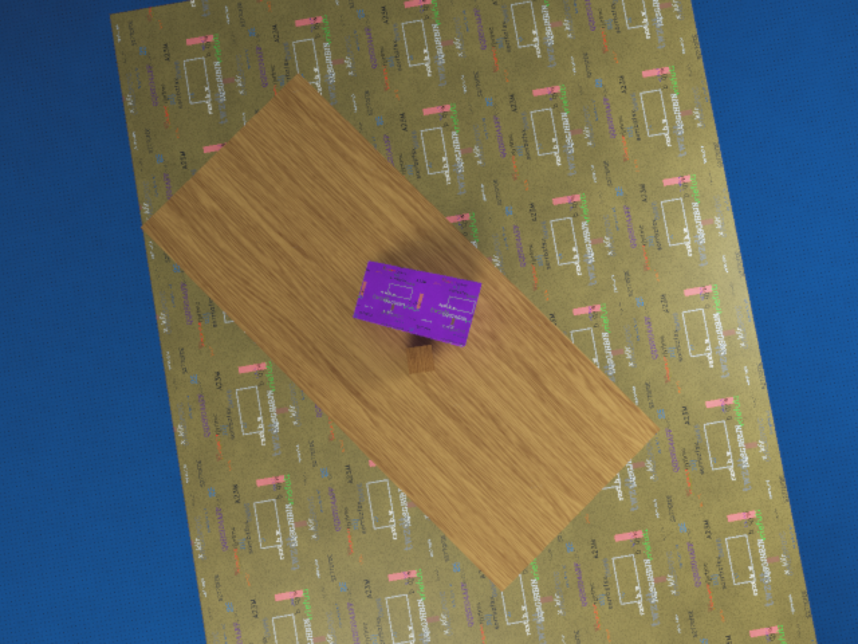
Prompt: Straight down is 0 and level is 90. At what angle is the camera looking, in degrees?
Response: 3°.

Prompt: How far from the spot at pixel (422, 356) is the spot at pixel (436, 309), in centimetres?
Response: 6.9 cm.

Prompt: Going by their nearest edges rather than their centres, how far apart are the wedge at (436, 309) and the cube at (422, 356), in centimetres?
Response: 0.8 cm.

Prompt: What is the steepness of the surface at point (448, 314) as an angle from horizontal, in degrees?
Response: 31°.

